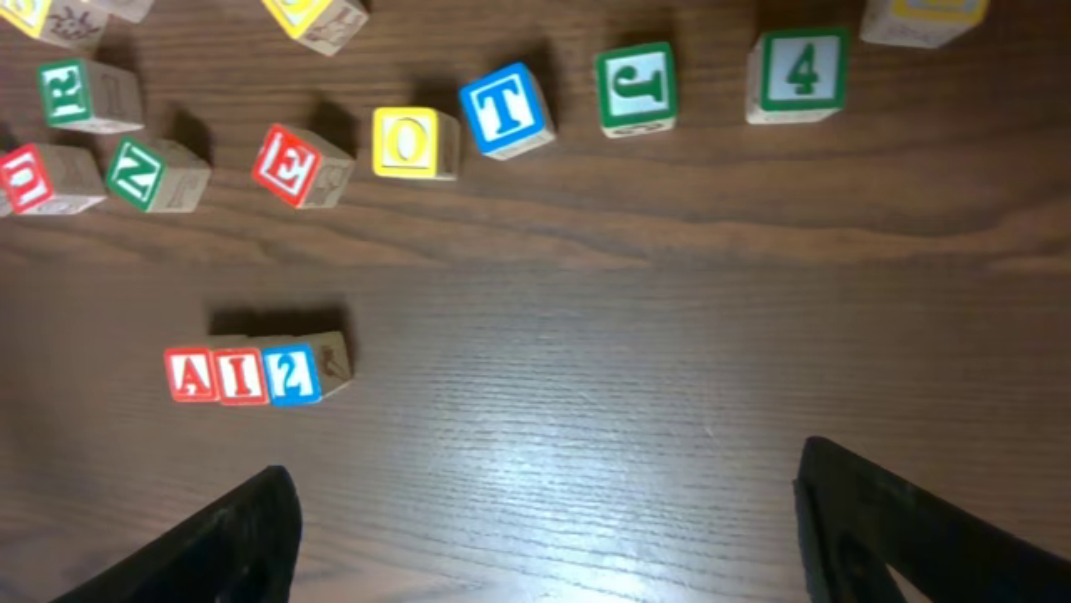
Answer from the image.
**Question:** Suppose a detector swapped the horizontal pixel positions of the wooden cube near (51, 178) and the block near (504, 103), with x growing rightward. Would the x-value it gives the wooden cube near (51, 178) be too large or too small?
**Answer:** too large

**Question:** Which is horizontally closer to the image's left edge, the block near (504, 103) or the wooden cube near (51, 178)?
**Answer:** the wooden cube

